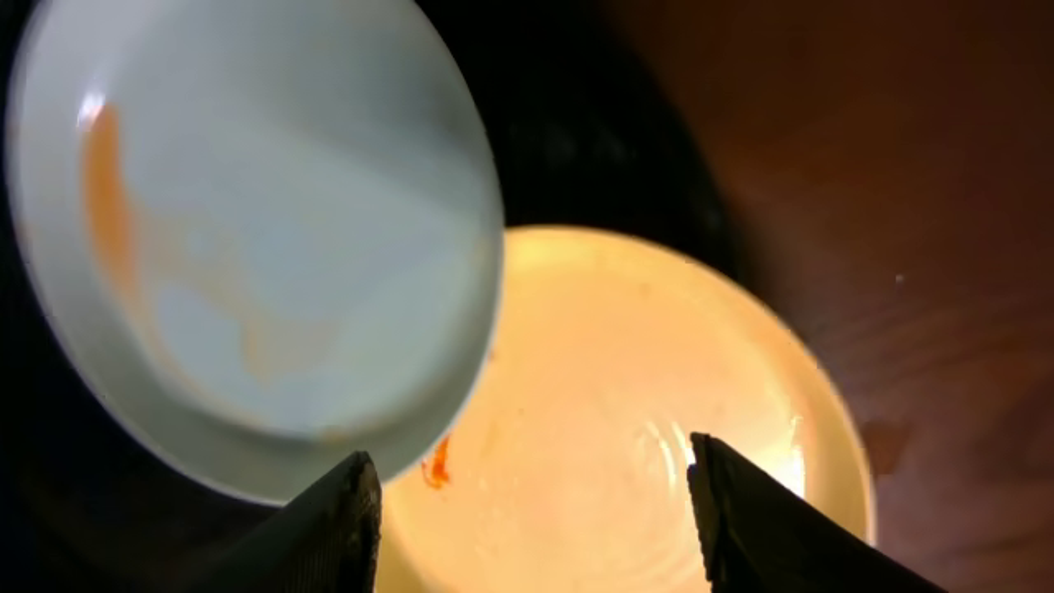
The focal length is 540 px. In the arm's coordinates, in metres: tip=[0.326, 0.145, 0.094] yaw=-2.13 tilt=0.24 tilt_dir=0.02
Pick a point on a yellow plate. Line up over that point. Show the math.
Yellow plate: at (661, 379)
Going straight down, the gripper lands at: (561, 326)
Error right in the image ≈ 0.036 m
Error up in the image ≈ -0.019 m
Image right, in the arm's axes = (cos(yaw), sin(yaw)) = (cos(-2.13), sin(-2.13)) = (-0.531, -0.848)
Image up, in the arm's axes = (-sin(yaw), cos(yaw)) = (0.848, -0.531)
Move = error right · image right + error up · image up = 0.036 · (-0.531, -0.848) + (-0.019) · (0.848, -0.531) = (-0.035, -0.020) m
Target = tip + move = (0.326, 0.145) + (-0.035, -0.020) = (0.291, 0.125) m
Length of the move = √((-0.035)² + (-0.020)²) = 0.040 m
Already lined up (within 0.02 m)? 0.040 ≥ 0.02, so no
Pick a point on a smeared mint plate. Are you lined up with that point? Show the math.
Smeared mint plate: at (247, 247)
Going straight down, the gripper lands at: (561, 326)
Error right in the image ≈ -0.119 m
Error up in the image ≈ 0.027 m
Image right, in the arm's axes = (cos(yaw), sin(yaw)) = (cos(-2.13), sin(-2.13)) = (-0.531, -0.848)
Image up, in the arm's axes = (-sin(yaw), cos(yaw)) = (0.848, -0.531)
Move = error right · image right + error up · image up = -0.119 · (-0.531, -0.848) + 0.027 · (0.848, -0.531) = (0.086, 0.087) m
Target = tip + move = (0.326, 0.145) + (0.086, 0.087) = (0.412, 0.232) m
Length of the move = √(0.086² + 0.087²) = 0.122 m
Lined up (within 0.02 m)? 0.122 ≥ 0.02, so no
